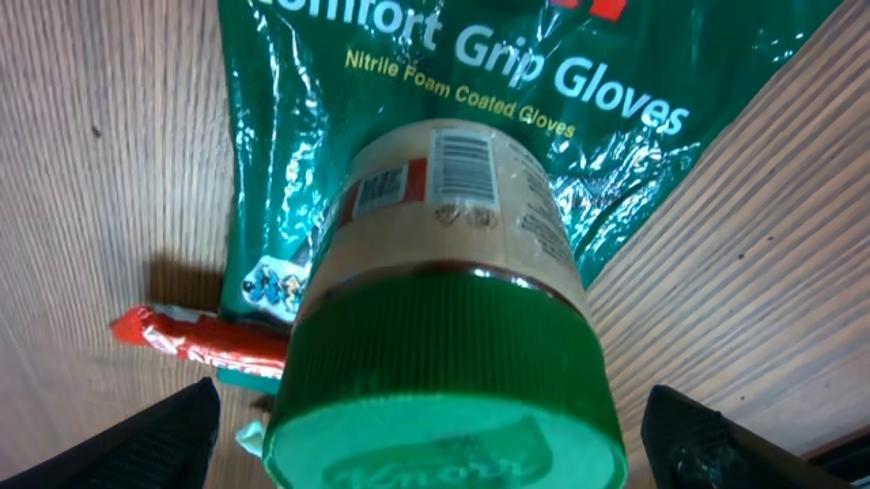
If the arm was aimed at the green-lidded jar @ (445, 393) but stopped at the glossy green glove packet @ (615, 80), on which side of its target did it miss, left or right?
right
Using only one horizontal arrow key, which one, right or left, walks a crosshair from the glossy green glove packet @ (615, 80) onto the green-lidded jar @ (445, 393)?
left
A robot ignoring depth compares the image sizes of the glossy green glove packet @ (615, 80) and the green-lidded jar @ (445, 393). Would it overestimate or underestimate the true size of the glossy green glove packet @ (615, 80) relative to the green-lidded jar @ (445, 393)?
underestimate
If the glossy green glove packet @ (615, 80) were moved to exactly where the green-lidded jar @ (445, 393) is, would it look bigger in the photo?
yes
Sweeping a ruler's edge top-to-bottom across the picture, which object does it meet first, the green-lidded jar @ (445, 393) or the glossy green glove packet @ (615, 80)?
the glossy green glove packet
